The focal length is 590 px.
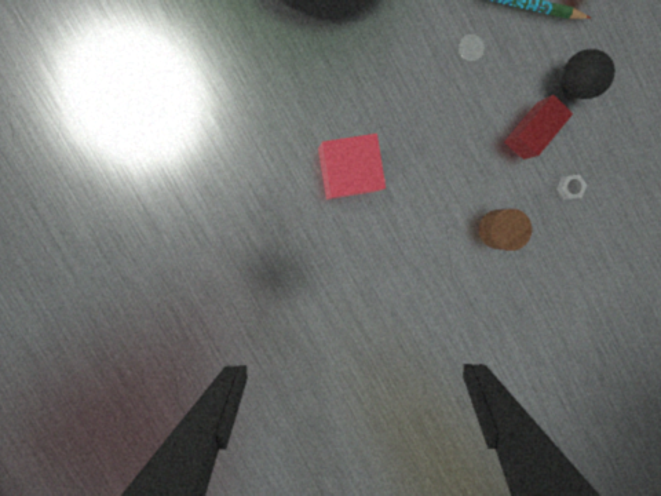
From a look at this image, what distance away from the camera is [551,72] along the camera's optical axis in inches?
19.50

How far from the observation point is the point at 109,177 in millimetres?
464

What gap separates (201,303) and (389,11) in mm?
283

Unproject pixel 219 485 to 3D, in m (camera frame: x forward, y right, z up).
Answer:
(0.482, -0.091, -0.195)

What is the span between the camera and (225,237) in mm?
474

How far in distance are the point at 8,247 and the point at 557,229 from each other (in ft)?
1.47

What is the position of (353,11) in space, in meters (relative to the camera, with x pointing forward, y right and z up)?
(0.477, 0.019, 0.192)

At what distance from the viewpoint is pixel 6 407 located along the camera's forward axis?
1.520 feet

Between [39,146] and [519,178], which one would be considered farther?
[519,178]

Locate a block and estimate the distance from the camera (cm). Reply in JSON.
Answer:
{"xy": [351, 166], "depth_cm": 44.0}

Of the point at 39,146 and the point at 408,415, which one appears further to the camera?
the point at 408,415

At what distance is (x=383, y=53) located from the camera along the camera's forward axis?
18.93 inches

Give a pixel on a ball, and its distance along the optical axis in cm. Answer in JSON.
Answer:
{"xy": [588, 73], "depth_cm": 46.0}

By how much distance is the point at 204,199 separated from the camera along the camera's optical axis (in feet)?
1.55

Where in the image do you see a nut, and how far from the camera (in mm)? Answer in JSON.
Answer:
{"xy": [566, 192], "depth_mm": 490}

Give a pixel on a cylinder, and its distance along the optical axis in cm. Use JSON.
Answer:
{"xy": [506, 229], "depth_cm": 46.7}

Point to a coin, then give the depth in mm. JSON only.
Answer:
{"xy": [471, 47], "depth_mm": 486}

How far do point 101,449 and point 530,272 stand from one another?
0.38 metres

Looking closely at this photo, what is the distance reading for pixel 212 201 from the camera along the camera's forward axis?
472 millimetres

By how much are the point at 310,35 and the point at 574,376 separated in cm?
36.7

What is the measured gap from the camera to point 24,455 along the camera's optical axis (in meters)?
0.47
